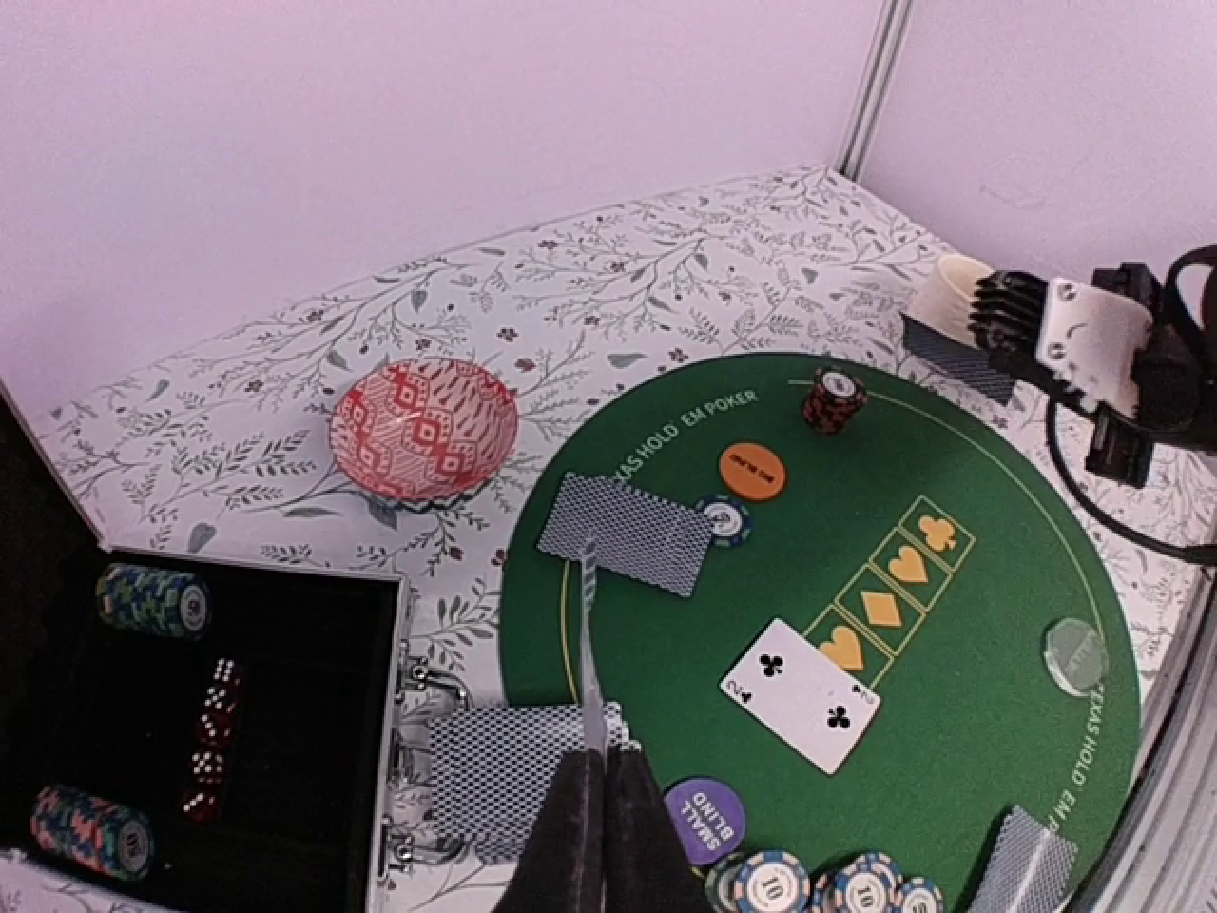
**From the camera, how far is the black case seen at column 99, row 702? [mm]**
About 270 mm from the camera.

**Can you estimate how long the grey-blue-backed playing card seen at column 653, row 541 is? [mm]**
Probably 100 mm.

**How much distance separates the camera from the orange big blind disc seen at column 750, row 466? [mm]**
It's roughly 453 mm from the lens.

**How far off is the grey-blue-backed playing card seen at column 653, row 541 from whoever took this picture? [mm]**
407 mm from the camera.

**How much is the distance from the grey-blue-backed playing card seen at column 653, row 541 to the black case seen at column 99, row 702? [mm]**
Best guess: 355 mm.

